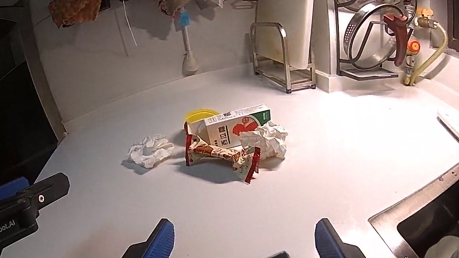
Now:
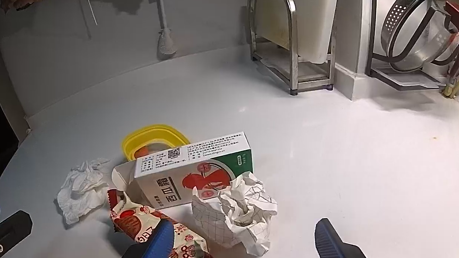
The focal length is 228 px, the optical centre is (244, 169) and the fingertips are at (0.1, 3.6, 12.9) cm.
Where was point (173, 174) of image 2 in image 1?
[228, 124]
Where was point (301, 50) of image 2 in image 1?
[291, 61]
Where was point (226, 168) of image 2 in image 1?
[257, 121]
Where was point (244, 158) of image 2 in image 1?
[266, 115]
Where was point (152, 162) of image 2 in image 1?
[214, 119]
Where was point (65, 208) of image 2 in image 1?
[140, 160]
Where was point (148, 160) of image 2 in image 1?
[212, 118]
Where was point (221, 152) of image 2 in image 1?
[254, 111]
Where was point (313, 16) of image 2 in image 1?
[297, 38]
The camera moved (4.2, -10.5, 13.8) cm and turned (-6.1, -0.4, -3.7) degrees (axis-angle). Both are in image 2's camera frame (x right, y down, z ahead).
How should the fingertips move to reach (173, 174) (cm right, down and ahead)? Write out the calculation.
In image 1: (228, 124)
Lens distortion: small
With the camera's turn undone = (228, 124) rotated by (6.1, 0.4, 3.7) degrees = (233, 97)
Shift in y = 97 − 174 = -77 px
Pixels from centre = 97 − 169 = -72 px
Depth = (focal length × move down − pixels from centre × move ahead) ÷ shift = (228 × (-10.5) − (-72) × 13.8) ÷ (-77) = (-2394 − (-993.6)) ÷ (-77) = -1400.4 ÷ (-77) = 18.2 cm
Right of the camera ≈ -5.9 cm
Down from the camera ≈ 0.4 cm
Offset = (right, down, depth) − fingertips = (-5.9, 0.4, 18.2) − (0.1, 3.6, 12.9) = (-6.0, -3.2, 5.3) cm
Between the fingers? no
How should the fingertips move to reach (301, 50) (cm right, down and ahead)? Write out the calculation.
In image 1: (291, 61)
Lens distortion: too large to triangulate
Estimated depth ≈ 28.4 cm
Right of the camera ≈ 8.0 cm
Down from the camera ≈ -16.9 cm
Offset = (right, down, depth) − fingertips = (8.0, -16.9, 28.4) − (0.1, 3.6, 12.9) = (7.9, -20.5, 15.5) cm
Between the fingers? no
